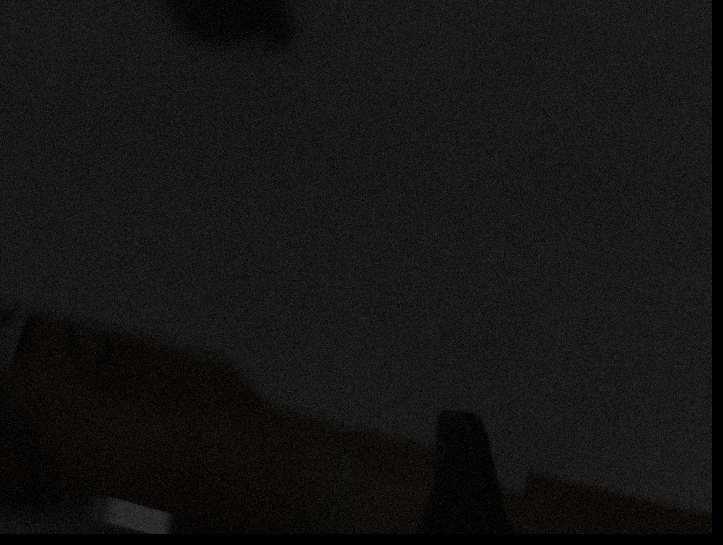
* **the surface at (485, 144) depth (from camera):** 20.0 inches
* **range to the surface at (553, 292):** 18.8 inches
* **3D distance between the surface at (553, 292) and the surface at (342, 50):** 9.7 inches
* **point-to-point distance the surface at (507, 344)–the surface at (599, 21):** 10.4 inches
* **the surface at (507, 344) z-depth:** 18.4 inches
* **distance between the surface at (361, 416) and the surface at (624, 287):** 8.0 inches
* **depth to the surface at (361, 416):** 18.1 inches
